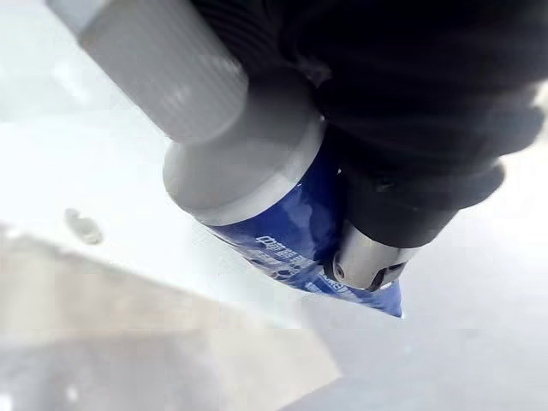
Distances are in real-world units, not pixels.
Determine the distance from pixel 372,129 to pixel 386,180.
Approximately 16 mm.

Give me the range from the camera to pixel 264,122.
Looks like 70 mm.

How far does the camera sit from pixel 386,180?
Close to 70 mm.

